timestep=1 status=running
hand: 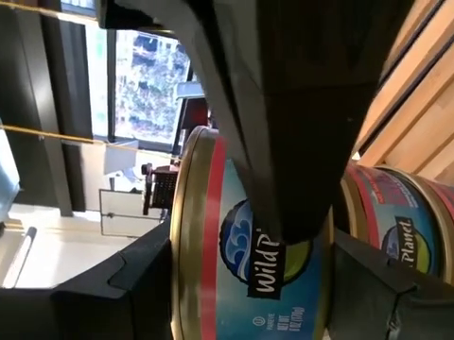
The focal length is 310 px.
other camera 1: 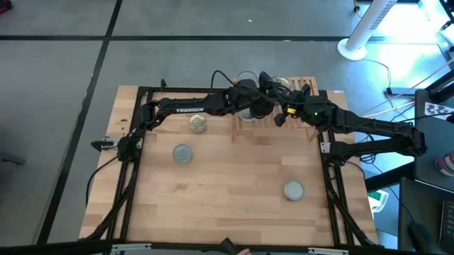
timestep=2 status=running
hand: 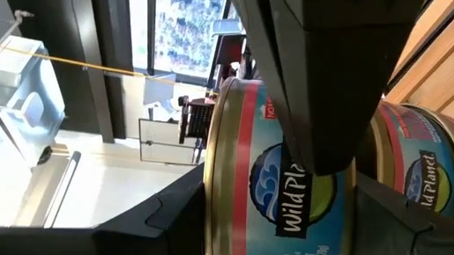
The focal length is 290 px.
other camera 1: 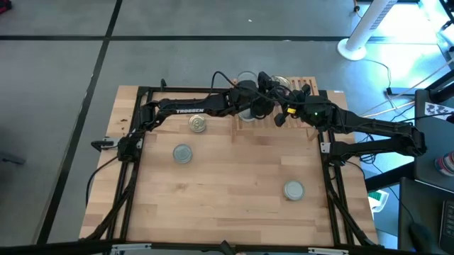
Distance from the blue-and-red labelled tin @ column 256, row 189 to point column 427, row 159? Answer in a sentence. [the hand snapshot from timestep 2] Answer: The direct distance between point column 427, row 159 and the blue-and-red labelled tin @ column 256, row 189 works out to 0.2 feet.
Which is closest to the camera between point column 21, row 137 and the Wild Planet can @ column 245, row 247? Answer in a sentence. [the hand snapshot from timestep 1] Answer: Of point column 21, row 137 and the Wild Planet can @ column 245, row 247, the camera is closer to the Wild Planet can @ column 245, row 247.
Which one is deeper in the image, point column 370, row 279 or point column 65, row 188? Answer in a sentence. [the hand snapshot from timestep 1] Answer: Between point column 370, row 279 and point column 65, row 188, the one that lies farther from the camera is point column 65, row 188.
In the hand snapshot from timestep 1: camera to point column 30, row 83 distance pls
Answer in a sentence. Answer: Point column 30, row 83 sits 10.5 feet from the camera.
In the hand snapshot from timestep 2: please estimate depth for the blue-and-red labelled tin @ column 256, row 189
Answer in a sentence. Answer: The distance from the camera to the blue-and-red labelled tin @ column 256, row 189 is 0.3 feet.
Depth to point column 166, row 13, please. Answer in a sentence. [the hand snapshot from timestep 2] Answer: The estimated depth of point column 166, row 13 from the camera is 10.6 feet.
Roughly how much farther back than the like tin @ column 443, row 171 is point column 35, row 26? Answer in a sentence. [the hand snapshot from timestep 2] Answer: The depth of point column 35, row 26 minus the depth of the like tin @ column 443, row 171 comes out to 10.9 feet.
